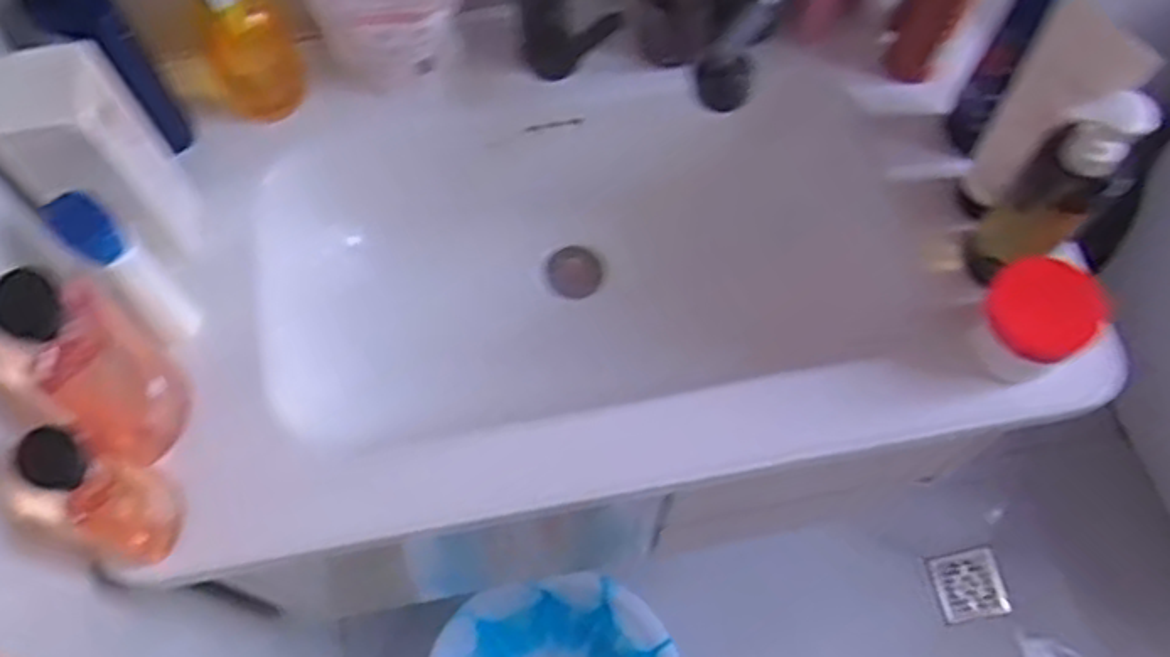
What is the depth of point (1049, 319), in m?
0.72
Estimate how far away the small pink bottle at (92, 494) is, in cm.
64.2
